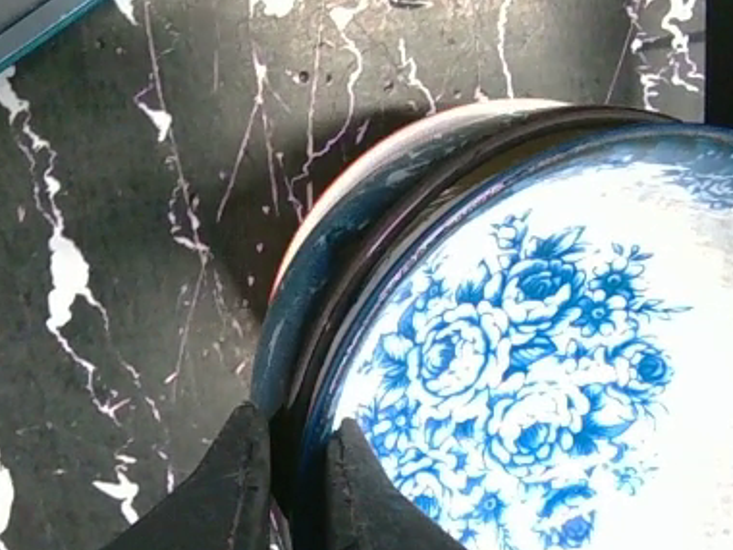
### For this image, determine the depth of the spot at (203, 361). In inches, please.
9.9in

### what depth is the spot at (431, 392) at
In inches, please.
6.1in

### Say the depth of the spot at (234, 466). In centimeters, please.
11.1cm

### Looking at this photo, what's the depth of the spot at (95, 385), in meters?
0.247m

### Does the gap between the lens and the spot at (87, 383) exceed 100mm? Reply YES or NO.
YES

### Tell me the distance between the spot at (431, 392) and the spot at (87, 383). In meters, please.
0.134m

